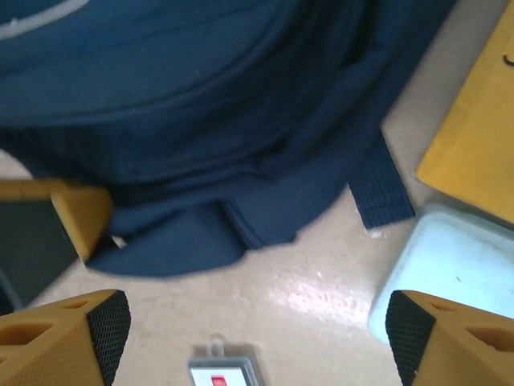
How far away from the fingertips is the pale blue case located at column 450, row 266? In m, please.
~0.080 m
